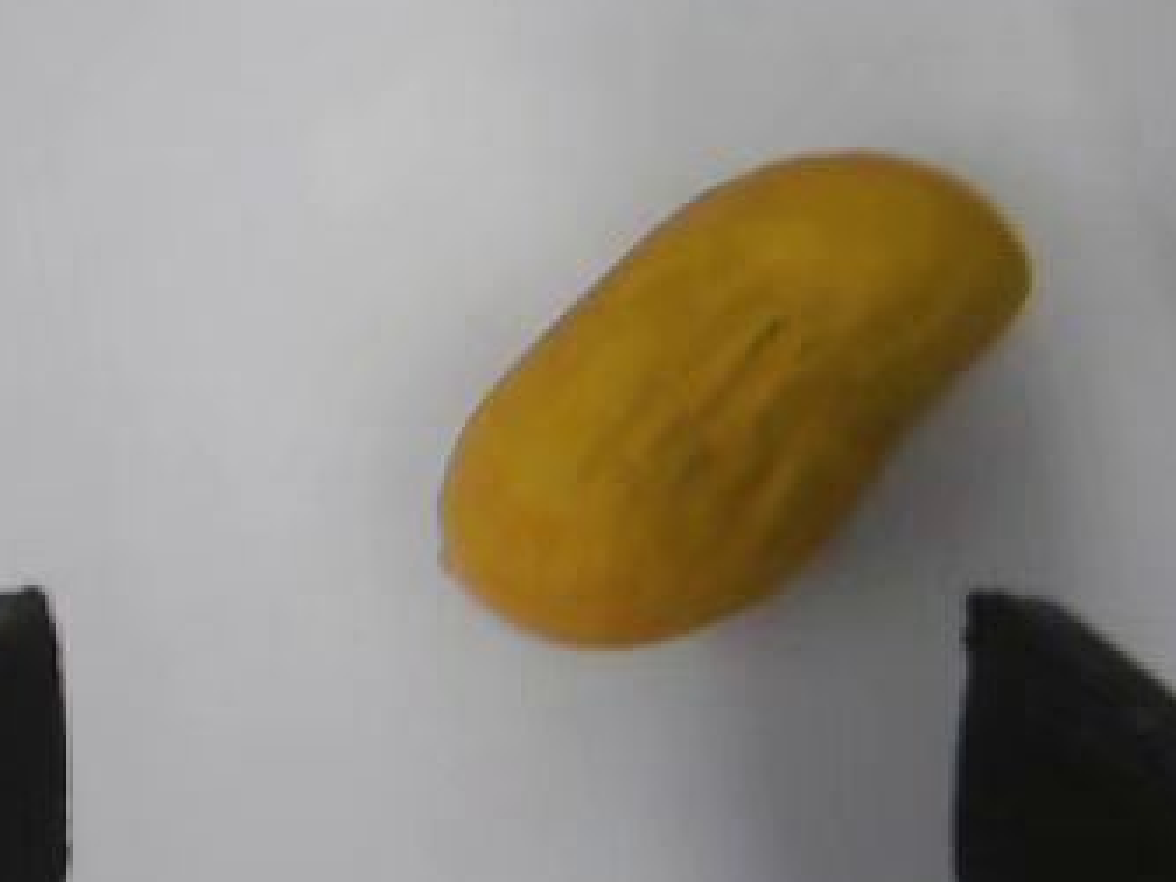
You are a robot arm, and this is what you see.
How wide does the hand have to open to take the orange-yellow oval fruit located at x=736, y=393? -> 5.7cm.
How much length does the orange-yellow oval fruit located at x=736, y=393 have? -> 10.6cm.
